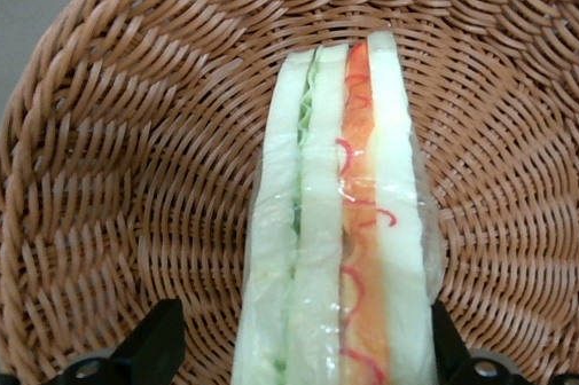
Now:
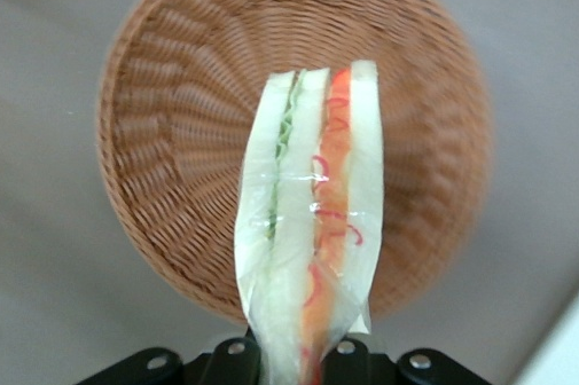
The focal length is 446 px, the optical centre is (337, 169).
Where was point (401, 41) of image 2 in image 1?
[575, 110]
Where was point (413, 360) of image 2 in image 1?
on the gripper
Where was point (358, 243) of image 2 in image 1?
moved
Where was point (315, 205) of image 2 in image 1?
moved
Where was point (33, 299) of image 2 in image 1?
out of view
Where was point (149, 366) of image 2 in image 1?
on the gripper
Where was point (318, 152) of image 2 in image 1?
moved
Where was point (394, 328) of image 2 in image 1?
out of view
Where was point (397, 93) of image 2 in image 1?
[544, 189]
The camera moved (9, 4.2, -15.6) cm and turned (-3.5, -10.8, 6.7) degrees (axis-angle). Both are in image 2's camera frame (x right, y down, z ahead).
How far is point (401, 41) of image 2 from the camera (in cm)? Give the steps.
Same point in image 1: (575, 110)
Lens distortion: small
Without the rotation = (575, 110) rotated by (3.5, 10.8, -6.7) degrees = (689, 35)
Shift in x = 689 - 401 = 288 px
Pixels from centre = 689 - 337 = 352 px
Depth = (focal length * move right - pixels from centre * move ahead) / shift = (446 * 9 - 352 * (-15.6)) / 288 = (4014 - (-5491.2)) / 288 = 9505.2 / 288 = 33.0 cm
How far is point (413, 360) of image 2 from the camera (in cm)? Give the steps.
Same point in image 1: it moves with the camera, so can't triangulate
Estimated depth: about 10.9 cm
